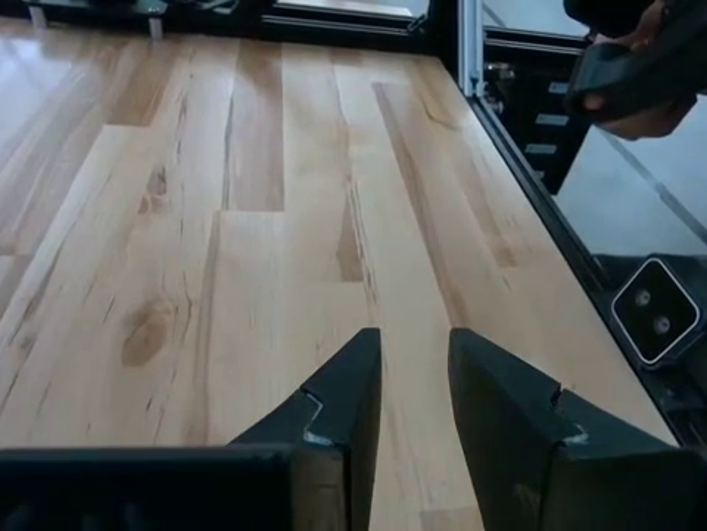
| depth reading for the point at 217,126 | 394 millimeters |
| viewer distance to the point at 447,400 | 228 millimeters |
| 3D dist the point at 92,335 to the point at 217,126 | 216 millimeters |
